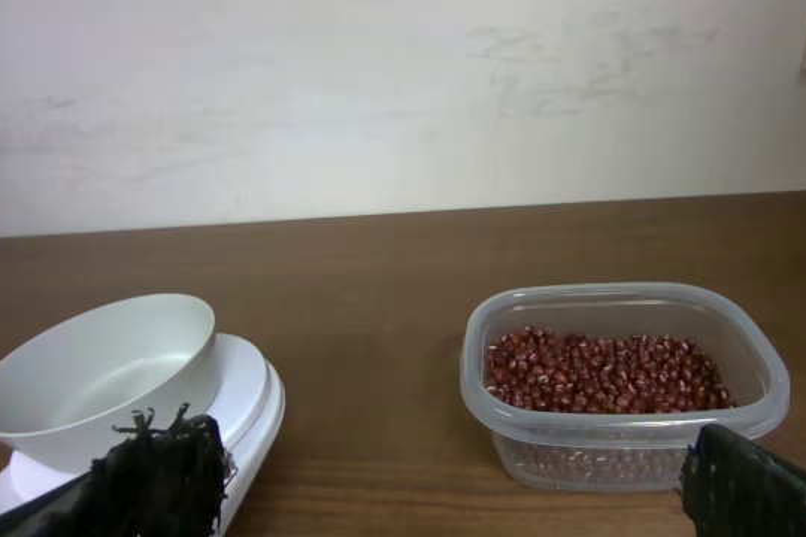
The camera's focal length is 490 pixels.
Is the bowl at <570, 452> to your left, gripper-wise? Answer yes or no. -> no
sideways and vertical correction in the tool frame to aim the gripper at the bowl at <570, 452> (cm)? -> right 5.3 / down 11.2
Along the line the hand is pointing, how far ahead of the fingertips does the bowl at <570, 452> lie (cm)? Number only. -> 10.8
